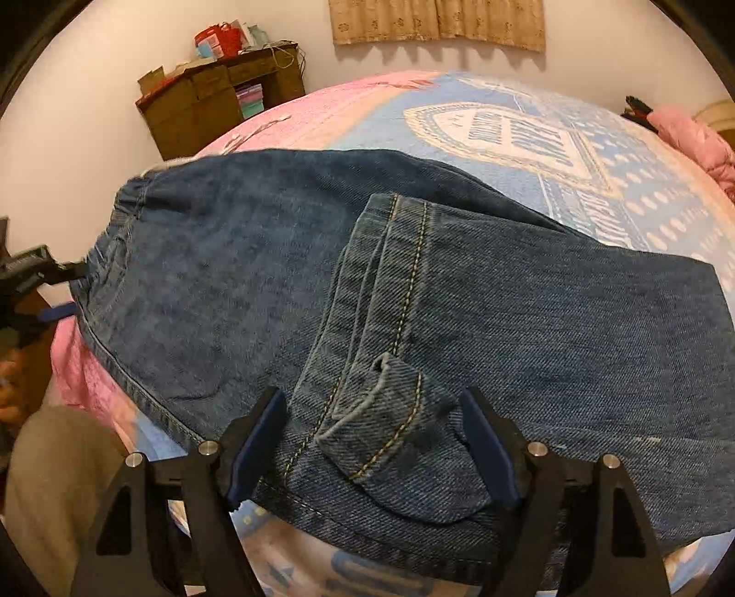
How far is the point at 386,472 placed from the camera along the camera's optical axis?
0.278 ft

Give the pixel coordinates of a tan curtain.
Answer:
(437,23)

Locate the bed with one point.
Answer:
(619, 193)

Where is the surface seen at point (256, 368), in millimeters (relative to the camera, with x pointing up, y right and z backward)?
(-25, -53, -123)

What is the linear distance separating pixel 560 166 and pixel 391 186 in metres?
0.27

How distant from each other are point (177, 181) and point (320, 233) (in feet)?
0.59

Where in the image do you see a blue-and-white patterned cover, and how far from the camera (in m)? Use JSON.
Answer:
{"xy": [505, 133], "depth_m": 0.322}

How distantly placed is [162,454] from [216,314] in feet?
0.32

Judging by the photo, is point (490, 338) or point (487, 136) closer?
point (490, 338)

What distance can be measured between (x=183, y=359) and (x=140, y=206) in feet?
0.70

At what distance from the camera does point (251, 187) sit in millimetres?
191

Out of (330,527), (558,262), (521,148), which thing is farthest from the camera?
(521,148)

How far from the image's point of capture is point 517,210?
0.506ft

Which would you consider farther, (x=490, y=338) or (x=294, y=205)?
(x=294, y=205)

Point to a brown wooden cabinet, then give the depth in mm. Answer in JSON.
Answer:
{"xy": [198, 109], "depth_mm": 1021}

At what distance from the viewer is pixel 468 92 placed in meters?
0.50

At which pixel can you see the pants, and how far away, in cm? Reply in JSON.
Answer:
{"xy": [413, 299], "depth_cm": 12.0}

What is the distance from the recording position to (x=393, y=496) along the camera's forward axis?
0.265 feet

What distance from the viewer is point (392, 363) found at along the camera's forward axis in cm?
10.4

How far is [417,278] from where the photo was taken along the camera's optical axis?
0.12 m

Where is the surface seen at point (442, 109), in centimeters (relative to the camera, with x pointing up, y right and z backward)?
(36.2, 12.7, -38.7)

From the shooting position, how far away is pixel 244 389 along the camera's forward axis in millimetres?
118
